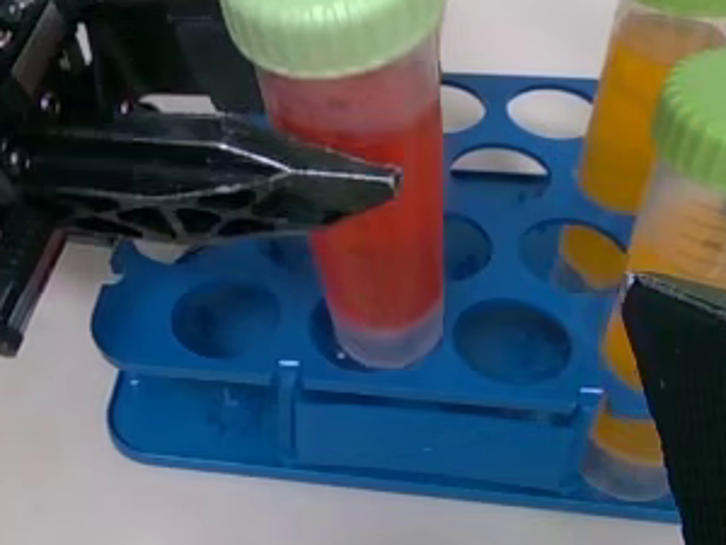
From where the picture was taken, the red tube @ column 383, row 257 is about 19 cm away.
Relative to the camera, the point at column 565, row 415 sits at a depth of 23 cm.
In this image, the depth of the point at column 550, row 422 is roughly 23 cm.
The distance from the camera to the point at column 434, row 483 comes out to 25 cm.
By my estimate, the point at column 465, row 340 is 24 cm from the camera.
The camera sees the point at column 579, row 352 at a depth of 23 cm.
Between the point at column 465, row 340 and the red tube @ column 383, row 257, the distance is 5 cm.
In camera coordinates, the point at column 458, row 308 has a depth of 24 cm.
